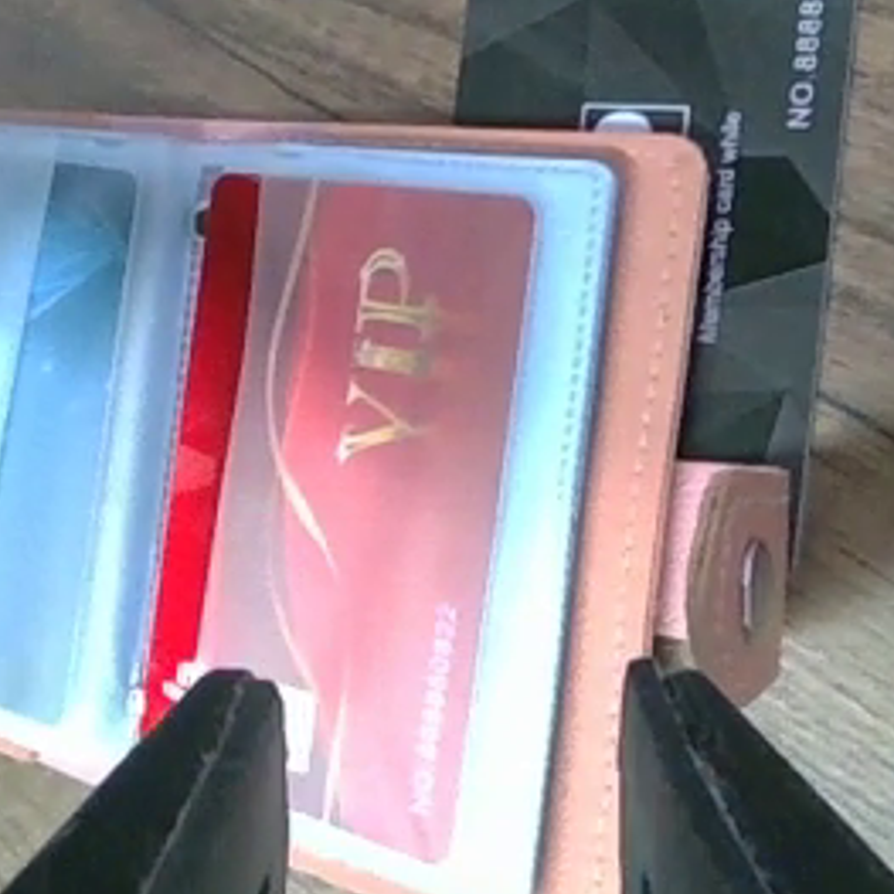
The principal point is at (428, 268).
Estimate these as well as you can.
Input: Taking the camera as the origin, where is the red card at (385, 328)? Express it as x, y, z in m along x right, y down, z forward.
Output: (-0.006, 0.008, 0.177)
